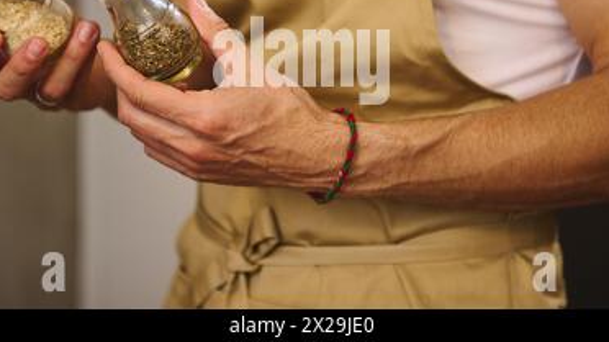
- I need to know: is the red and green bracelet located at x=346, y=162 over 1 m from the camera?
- No
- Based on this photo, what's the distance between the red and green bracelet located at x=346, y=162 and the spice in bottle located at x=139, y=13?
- The distance of the red and green bracelet located at x=346, y=162 from the spice in bottle located at x=139, y=13 is about 0.177 m.
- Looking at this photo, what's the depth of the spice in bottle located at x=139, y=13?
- The distance from the camera to the spice in bottle located at x=139, y=13 is 0.772 m.
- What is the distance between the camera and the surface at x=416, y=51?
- From the look of it, the surface at x=416, y=51 is 0.895 m from the camera.
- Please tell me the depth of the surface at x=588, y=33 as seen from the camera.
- Measured from the camera, the surface at x=588, y=33 is 0.885 m away.
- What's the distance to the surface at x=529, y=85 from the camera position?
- The surface at x=529, y=85 is at a depth of 0.930 m.
